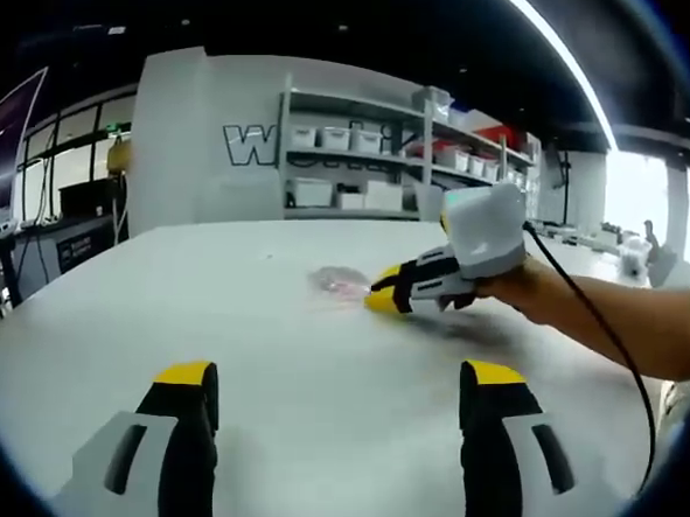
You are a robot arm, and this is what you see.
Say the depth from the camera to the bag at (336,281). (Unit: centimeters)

Approximately 36.4 centimeters.

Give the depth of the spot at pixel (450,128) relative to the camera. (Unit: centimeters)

Approximately 273.7 centimeters.

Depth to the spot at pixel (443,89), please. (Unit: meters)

Approximately 3.033 meters.

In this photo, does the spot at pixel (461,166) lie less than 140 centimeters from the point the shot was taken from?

No.

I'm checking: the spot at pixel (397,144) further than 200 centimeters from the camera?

Yes.

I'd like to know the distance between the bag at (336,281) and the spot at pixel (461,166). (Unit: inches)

Approximately 130.2 inches.

